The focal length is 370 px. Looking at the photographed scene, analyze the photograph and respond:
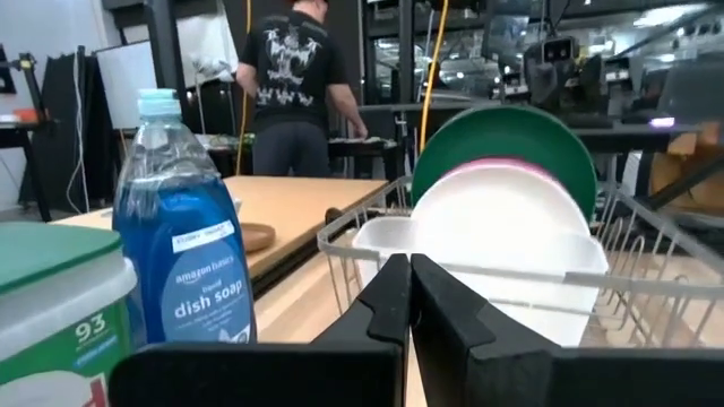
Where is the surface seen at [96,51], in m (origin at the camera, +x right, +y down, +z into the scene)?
(-2.522, -1.463, 3.401)

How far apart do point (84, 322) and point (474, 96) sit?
1073mm

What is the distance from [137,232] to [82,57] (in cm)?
407.6

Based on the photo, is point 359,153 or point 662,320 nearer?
point 662,320

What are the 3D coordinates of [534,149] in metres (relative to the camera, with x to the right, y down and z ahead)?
(0.233, -0.078, 0.500)

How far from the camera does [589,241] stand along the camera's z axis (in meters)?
0.285

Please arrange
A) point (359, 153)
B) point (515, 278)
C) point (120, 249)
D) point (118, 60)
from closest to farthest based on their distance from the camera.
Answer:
point (120, 249), point (515, 278), point (359, 153), point (118, 60)

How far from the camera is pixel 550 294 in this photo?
0.987 ft

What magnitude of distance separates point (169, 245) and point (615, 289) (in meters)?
0.329

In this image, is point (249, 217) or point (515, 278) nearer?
point (515, 278)

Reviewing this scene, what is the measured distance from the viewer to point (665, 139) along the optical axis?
3.061ft

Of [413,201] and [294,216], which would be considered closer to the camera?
[413,201]

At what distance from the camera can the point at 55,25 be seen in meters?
3.319

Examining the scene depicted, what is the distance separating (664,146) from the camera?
94.2 centimetres

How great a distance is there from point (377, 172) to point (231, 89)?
197.3 centimetres

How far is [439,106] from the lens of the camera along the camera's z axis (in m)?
1.052

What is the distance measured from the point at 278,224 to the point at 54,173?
3.317 metres

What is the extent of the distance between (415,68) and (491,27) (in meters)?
0.238

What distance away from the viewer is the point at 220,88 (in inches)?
147.07

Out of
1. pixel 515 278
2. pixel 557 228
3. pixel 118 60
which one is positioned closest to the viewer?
pixel 515 278

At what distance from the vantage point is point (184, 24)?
356.6 cm

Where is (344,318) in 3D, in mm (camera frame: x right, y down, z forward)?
(-4, 20, 67)

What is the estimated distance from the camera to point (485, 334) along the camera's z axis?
6.0cm
